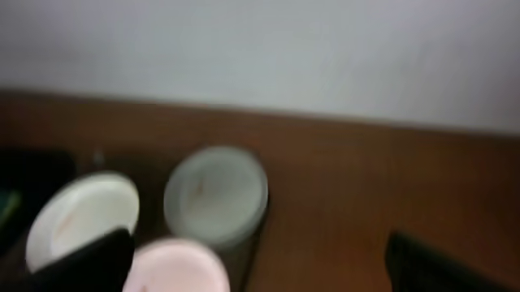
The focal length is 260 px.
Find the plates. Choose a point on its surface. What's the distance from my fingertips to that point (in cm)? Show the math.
Where the fingertips would meet: at (257, 241), depth: about 9.5 cm
Plates: at (216, 195), depth: about 49.1 cm
Ahead = object depth - fingertip depth = 49.1 - 9.5 = 39.6 cm
Right of the fingertips: about -7.6 cm
Down from the fingertips: about 5.9 cm
Distance = sqrt(ahead^2 + right^2 + down^2) = sqrt(39.6^2 + (-7.6)^2 + 5.9^2) = 40.8 cm
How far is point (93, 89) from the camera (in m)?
0.74
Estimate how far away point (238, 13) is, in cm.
49.5
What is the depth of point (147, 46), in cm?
59.5
